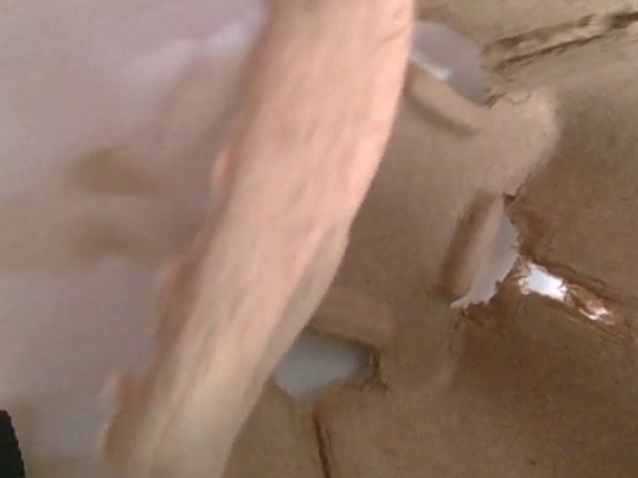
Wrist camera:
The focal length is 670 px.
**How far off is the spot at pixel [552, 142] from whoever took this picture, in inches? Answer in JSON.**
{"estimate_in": 4.8}

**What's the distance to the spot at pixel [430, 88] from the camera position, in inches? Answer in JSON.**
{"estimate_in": 4.6}

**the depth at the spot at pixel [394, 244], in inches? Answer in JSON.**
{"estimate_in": 4.8}

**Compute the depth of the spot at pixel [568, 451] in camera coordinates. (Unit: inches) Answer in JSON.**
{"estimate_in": 4.5}

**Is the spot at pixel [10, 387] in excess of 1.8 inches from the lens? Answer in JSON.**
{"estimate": true}

